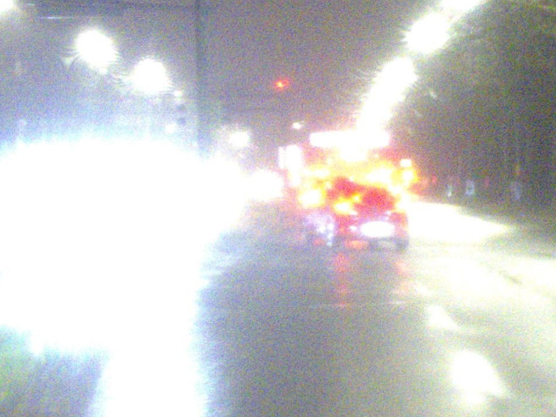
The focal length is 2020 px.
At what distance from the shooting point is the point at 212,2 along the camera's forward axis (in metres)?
45.4

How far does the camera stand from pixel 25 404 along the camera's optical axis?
506 inches

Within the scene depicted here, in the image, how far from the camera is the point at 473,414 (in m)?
13.2

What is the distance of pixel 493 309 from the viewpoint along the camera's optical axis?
22.4 metres

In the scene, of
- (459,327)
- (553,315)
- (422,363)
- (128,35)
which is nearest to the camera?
(422,363)

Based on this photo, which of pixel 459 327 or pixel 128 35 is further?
pixel 128 35

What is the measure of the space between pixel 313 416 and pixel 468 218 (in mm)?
29090

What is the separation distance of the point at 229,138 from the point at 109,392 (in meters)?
28.0

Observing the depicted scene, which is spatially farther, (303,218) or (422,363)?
(303,218)

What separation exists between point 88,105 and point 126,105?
80cm

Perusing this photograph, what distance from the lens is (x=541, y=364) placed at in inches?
659

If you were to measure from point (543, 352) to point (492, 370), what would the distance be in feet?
7.39

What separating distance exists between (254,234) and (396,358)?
82.3 ft

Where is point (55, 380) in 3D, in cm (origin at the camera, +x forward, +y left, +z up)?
(1421, 156, -119)

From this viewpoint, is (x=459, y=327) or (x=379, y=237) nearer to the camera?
(x=459, y=327)

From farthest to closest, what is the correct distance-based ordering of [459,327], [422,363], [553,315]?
[553,315] → [459,327] → [422,363]

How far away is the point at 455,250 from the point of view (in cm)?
4217

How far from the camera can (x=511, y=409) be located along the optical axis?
13.6m

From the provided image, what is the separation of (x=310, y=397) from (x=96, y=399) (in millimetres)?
1517

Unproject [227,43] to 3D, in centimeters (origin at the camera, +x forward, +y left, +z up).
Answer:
(4213, 105, 342)

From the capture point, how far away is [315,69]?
42.1 m

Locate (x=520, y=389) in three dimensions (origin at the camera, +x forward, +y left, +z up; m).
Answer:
(14.67, -1.78, -1.31)

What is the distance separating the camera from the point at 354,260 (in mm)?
42119
